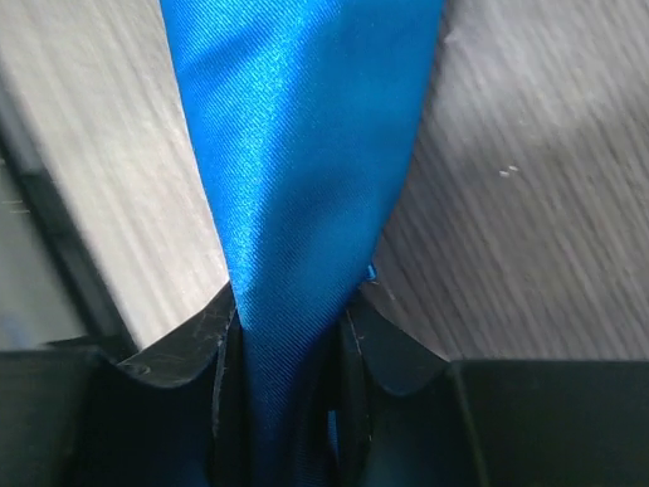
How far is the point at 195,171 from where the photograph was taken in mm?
170

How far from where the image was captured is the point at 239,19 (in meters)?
0.10

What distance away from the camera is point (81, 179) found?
0.20 meters

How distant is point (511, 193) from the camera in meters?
0.12

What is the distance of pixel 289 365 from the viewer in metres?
0.10

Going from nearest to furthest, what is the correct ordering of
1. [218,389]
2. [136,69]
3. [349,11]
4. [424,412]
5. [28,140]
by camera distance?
[424,412] → [218,389] → [349,11] → [136,69] → [28,140]

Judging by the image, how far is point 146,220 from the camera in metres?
0.19

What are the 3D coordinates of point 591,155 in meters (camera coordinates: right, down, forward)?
(0.058, -0.019, 0.108)

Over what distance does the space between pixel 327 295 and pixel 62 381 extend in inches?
2.93

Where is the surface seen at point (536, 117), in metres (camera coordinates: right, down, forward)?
(0.048, -0.028, 0.111)

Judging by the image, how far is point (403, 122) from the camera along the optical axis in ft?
0.36

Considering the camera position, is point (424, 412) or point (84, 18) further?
point (84, 18)

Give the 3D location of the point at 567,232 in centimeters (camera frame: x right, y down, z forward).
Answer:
(5.6, -0.3, 11.5)

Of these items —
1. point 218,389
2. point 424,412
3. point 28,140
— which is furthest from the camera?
point 28,140

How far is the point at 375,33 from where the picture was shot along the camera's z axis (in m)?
0.10

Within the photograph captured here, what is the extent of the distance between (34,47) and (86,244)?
0.283 ft

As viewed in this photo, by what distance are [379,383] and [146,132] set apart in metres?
0.14

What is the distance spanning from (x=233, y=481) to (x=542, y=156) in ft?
0.31

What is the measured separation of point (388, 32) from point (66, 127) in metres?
0.16

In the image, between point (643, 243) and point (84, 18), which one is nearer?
point (643, 243)

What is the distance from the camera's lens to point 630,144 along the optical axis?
0.342 feet

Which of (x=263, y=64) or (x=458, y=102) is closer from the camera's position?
(x=263, y=64)

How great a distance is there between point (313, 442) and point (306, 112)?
0.235 ft
